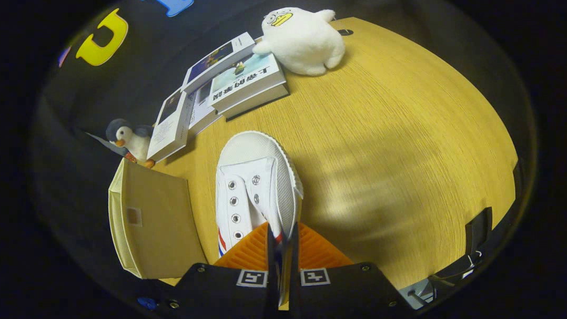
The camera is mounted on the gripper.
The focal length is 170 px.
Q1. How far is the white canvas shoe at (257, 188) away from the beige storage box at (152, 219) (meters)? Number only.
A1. 0.25

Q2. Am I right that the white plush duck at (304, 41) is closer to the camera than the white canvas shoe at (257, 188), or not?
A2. No

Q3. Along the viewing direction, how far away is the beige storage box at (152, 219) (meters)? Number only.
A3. 0.22

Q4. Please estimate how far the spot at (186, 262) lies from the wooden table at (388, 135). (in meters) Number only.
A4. 0.43

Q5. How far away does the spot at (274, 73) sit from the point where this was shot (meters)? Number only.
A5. 0.28

